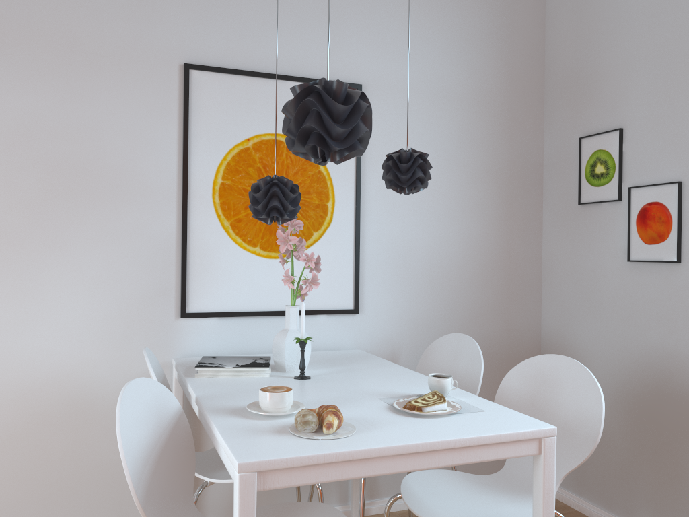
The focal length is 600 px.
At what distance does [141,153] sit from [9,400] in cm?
107

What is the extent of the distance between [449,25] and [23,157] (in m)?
2.01

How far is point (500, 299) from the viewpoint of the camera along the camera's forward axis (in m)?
3.03

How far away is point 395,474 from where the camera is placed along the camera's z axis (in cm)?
282

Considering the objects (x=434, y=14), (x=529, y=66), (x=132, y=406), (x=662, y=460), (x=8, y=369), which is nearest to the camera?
(x=132, y=406)

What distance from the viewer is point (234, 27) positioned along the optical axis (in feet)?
8.36

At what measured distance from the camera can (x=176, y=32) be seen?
2462 millimetres

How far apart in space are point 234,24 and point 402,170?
3.57 ft

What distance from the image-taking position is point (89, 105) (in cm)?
235

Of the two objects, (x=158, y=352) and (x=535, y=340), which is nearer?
(x=158, y=352)

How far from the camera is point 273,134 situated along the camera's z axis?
260cm

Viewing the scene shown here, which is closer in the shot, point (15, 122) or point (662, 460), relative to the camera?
point (15, 122)

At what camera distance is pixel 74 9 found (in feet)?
7.63

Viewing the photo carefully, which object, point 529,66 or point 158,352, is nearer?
point 158,352

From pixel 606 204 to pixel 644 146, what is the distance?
306 mm

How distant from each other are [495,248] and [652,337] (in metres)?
0.82

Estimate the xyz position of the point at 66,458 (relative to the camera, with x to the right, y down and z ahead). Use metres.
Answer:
(-1.01, 0.81, 2.32)

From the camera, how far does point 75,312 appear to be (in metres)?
2.33

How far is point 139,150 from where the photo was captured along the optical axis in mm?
2413

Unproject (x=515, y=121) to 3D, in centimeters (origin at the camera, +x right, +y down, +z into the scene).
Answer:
(97, -67, 306)

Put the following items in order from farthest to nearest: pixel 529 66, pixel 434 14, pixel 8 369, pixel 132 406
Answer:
pixel 529 66
pixel 434 14
pixel 8 369
pixel 132 406

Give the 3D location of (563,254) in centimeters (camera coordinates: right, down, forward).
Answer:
(118, 1, 297)

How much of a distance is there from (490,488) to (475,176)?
60.8 inches
